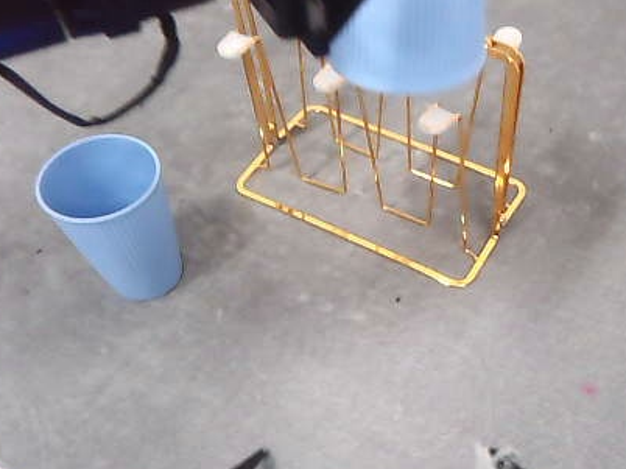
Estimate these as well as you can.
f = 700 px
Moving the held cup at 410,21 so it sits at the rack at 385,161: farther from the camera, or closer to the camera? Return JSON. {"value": "farther"}
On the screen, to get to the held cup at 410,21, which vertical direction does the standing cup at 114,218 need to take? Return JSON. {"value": "up"}
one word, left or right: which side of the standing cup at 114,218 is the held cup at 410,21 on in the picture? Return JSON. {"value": "right"}
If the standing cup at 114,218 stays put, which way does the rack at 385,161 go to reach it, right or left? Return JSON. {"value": "left"}
